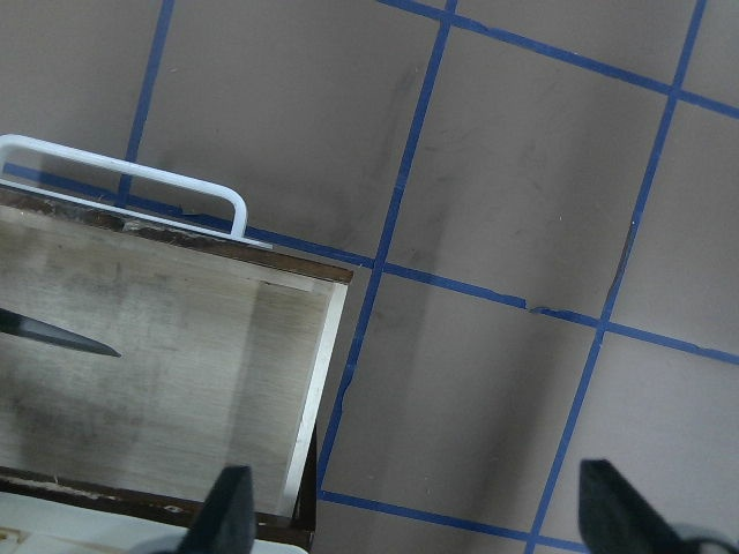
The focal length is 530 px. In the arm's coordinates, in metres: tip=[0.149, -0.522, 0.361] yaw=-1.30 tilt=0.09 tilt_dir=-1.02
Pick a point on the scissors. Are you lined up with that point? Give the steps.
Scissors: pixel (14, 323)
Going straight down, the gripper lands at: (352, 311)
Gap right in the picture: about -0.243 m
Gap up in the picture: about 0.017 m, ignoring height (the point only appears below the landing spot because of the viewpoint)
Picture right, in the arm's axes = (cos(yaw), sin(yaw)) = (cos(-1.30), sin(-1.30)) = (0.267, -0.964)
Picture up, in the arm's axes = (-sin(yaw), cos(yaw)) = (0.964, 0.267)
Move = gap right * picture right + gap up * picture up = -0.243 * (0.267, -0.964) + 0.017 * (0.964, 0.267) = (-0.048, 0.239) m
New position = tip + move = (0.149, -0.522) + (-0.048, 0.239) = (0.101, -0.283) m
Length of the move = sqrt((-0.048)^2 + 0.239^2) = 0.244 m
Lined up (within 0.02 m)? 0.244 >= 0.02, so no
